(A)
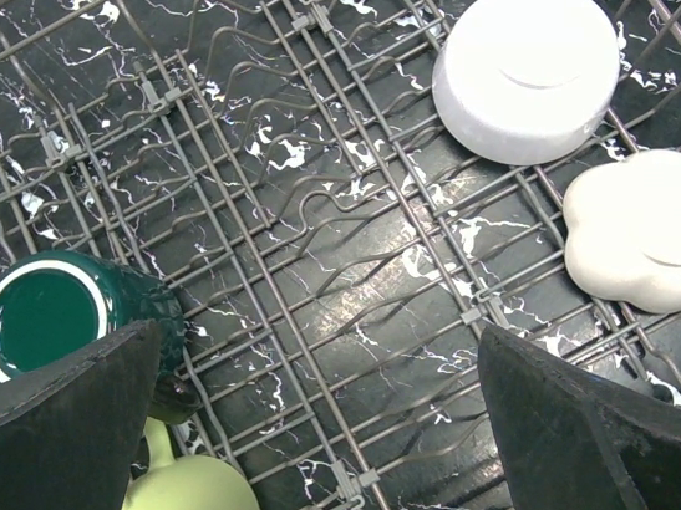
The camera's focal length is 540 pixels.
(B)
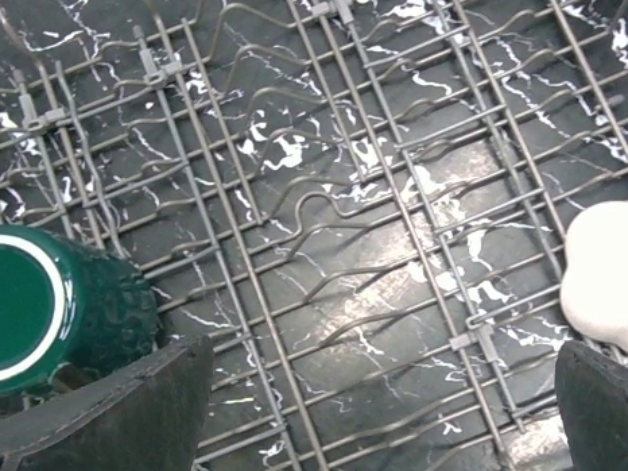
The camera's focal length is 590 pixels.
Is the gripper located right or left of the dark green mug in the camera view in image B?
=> Right.
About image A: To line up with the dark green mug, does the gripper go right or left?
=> Left.
